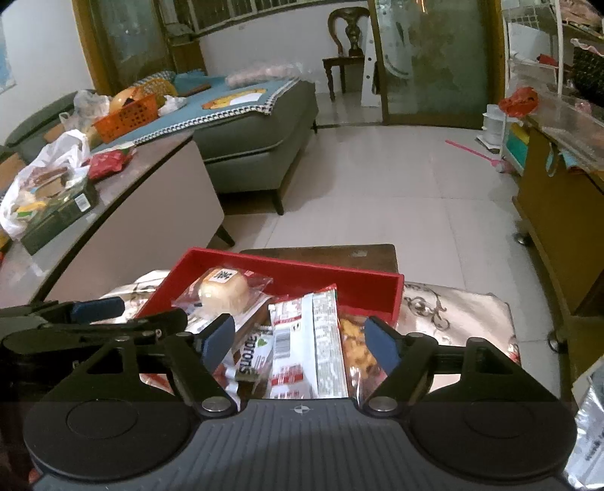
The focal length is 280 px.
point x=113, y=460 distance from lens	32mm
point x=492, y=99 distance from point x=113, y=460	1928mm
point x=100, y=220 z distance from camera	415mm
